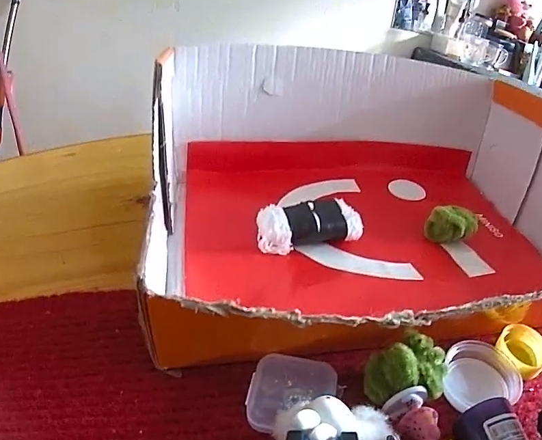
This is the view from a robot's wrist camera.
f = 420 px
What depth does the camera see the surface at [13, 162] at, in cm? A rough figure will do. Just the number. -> 42
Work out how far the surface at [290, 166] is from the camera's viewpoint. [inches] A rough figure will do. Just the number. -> 14
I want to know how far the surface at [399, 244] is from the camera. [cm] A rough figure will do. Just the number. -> 27
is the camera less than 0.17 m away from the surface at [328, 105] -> No.
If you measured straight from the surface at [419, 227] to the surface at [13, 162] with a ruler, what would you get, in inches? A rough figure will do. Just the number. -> 17
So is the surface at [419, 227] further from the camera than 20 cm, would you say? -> Yes.
